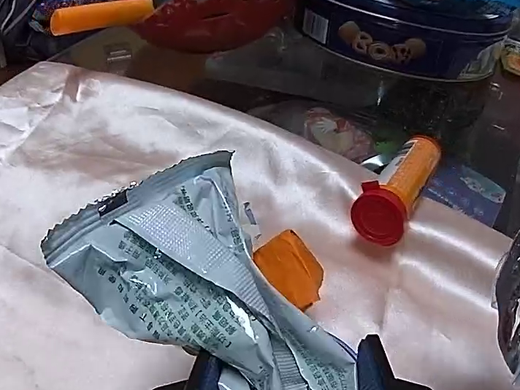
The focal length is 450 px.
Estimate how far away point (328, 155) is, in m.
0.28
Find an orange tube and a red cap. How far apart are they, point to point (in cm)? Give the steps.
Orange tube: at (87, 17), depth ~ 30.5 cm
Red cap: at (379, 215), depth ~ 23.7 cm
Offset across the image ~ 26.8 cm
Depth offset = 30.5 - 23.7 = 6.8 cm
Distance = sqrt(offset across the image**2 + depth offset**2) = sqrt(26.8**2 + 6.8**2) = 27.6 cm
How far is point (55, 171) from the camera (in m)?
0.28
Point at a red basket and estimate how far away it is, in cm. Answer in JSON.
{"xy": [225, 7], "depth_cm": 34.6}
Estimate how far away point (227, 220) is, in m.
0.12
